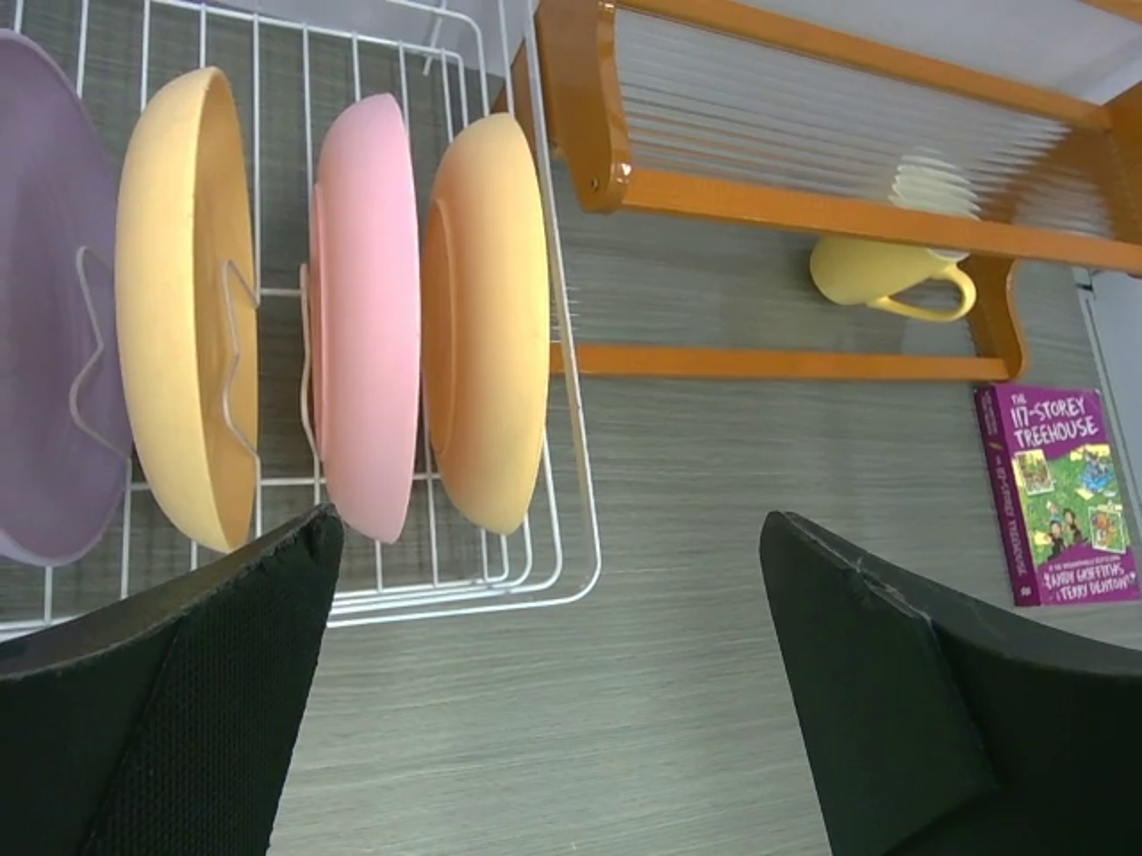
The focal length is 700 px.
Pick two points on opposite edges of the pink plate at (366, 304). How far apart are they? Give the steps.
Physical span ≈ 17.1 cm
Edge pixels: (363, 100), (363, 534)
Apparent span = 534 - 100 = 434 px
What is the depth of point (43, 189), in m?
0.290
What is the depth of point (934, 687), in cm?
8.1
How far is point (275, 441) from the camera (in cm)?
39.0
